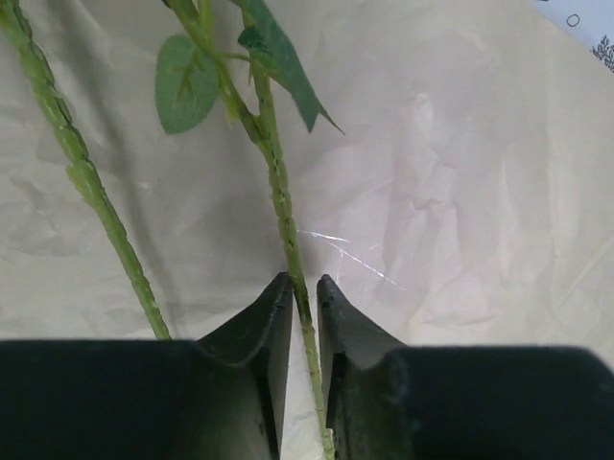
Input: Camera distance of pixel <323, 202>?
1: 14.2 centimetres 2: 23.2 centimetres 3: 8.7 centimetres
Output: 1: 14.2 centimetres
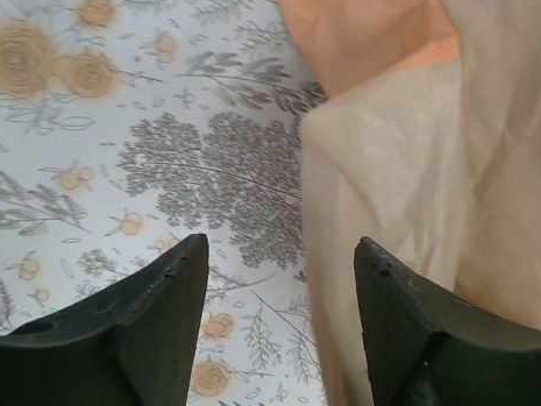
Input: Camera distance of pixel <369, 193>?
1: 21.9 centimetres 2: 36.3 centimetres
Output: 1: 21.9 centimetres
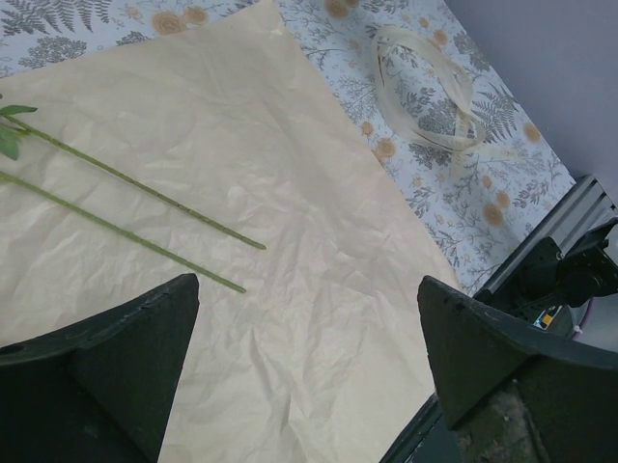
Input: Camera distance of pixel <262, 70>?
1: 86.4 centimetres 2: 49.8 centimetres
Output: 2: 49.8 centimetres
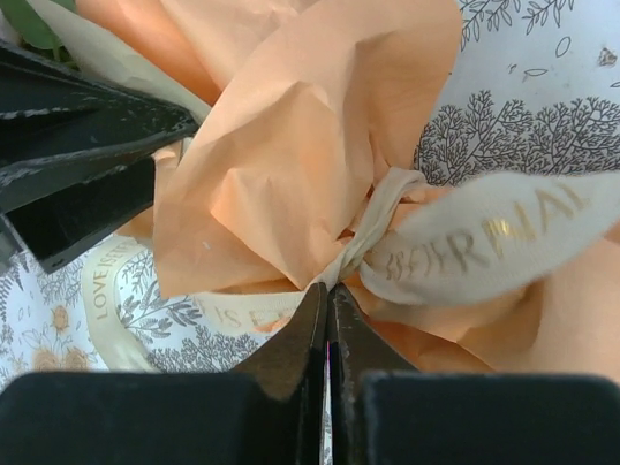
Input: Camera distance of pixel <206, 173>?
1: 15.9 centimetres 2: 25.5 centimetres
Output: 1: 15.9 centimetres
